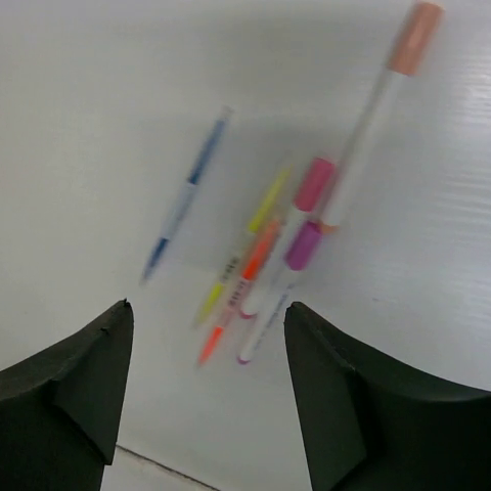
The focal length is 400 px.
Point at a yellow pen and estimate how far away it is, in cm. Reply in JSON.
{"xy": [268, 202], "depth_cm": 25.2}
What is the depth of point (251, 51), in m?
0.225
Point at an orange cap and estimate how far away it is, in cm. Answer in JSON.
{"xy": [423, 20], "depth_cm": 18.7}
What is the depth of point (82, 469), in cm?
9.0
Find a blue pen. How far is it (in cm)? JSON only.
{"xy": [184, 199], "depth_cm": 27.8}
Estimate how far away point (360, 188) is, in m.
0.227
